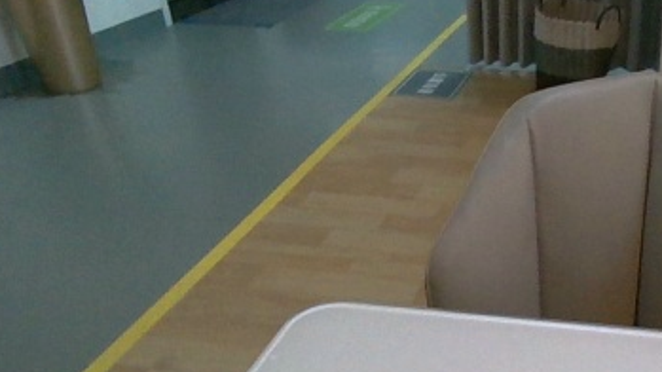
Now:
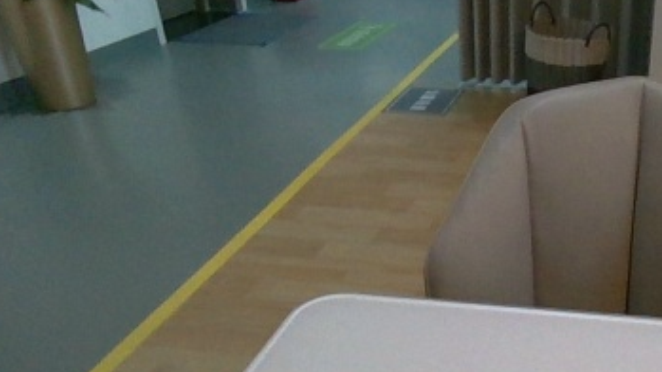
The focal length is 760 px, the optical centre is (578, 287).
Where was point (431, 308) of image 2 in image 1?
[430, 319]
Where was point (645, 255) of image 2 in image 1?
[656, 259]
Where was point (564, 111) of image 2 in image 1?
[571, 109]
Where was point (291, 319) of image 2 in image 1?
[285, 330]
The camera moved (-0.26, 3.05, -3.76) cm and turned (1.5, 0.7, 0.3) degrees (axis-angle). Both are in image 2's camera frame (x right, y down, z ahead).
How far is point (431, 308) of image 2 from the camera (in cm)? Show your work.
In image 1: (430, 319)
Lens distortion: small
Without the rotation = (430, 319) rotated by (-1.5, -0.7, -0.3) degrees = (420, 340)
Disparity in y = 340 - 308 = 32 px
Pixels from centre = 340 - 287 = 53 px
Depth = (focal length × move down - pixels from centre × move ahead) / disparity = (760 × 3.05 - 53 × (-3.76)) / 32 = (2318 - (-199.28)) / 32 = 2517.28 / 32 = 78.7 cm
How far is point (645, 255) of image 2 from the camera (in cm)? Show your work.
In image 1: (656, 259)
Lens distortion: small
Without the rotation = (656, 259) rotated by (-1.5, -0.7, -0.3) degrees = (646, 279)
Disparity in y = 279 - 255 = 24 px
Pixels from centre = 279 - 287 = -8 px
Depth = (focal length × move down - pixels from centre × move ahead) / disparity = (760 × 3.05 - (-8) × (-3.76)) / 24 = (2318 - 30.08) / 24 = 2287.92 / 24 = 95.3 cm
